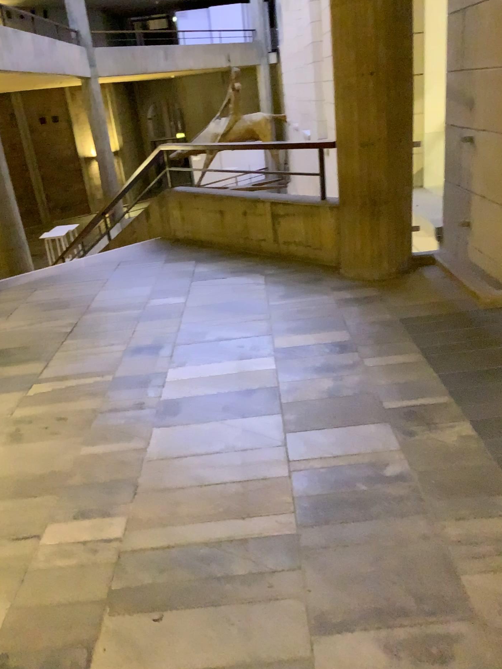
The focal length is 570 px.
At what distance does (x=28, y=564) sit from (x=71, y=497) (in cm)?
34

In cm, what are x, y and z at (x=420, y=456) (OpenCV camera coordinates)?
(65, 47, 221)

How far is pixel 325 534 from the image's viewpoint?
1.90 meters

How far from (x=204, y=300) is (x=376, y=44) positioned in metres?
2.02

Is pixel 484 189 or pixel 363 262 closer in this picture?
pixel 484 189

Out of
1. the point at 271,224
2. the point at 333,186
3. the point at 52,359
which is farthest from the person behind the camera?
the point at 271,224

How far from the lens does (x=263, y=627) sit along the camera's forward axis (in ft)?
5.29

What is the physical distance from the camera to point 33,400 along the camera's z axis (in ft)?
9.93

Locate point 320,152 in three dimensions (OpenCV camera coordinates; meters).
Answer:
(0.52, -1.38, 4.33)

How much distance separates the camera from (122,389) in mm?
3016

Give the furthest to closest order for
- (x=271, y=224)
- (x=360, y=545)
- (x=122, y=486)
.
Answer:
(x=271, y=224), (x=122, y=486), (x=360, y=545)

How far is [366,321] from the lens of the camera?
3478 millimetres

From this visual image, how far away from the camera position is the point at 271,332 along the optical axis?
11.4 ft

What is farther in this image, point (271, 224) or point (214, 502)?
point (271, 224)

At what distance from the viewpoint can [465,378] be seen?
2.70m

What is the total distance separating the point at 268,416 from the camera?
262 cm

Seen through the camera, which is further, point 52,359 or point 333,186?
point 333,186

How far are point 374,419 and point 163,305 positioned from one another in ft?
6.91

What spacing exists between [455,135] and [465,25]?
0.71 m

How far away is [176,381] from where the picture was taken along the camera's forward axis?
9.92 feet

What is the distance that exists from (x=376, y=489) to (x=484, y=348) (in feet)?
4.11

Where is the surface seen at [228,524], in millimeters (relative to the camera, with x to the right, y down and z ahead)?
(-79, 656, 1998)

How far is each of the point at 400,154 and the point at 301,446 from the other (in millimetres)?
2377
